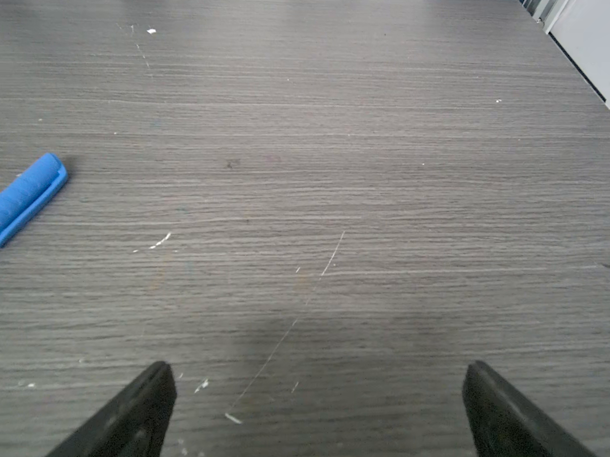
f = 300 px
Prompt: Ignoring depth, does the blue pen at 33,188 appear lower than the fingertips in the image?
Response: no

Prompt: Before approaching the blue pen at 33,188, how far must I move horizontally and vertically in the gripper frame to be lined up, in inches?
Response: left 6.1in, up 0.8in

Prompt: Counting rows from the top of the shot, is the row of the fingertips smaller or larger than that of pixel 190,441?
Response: smaller

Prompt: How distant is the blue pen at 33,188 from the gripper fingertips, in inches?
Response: 7.1in

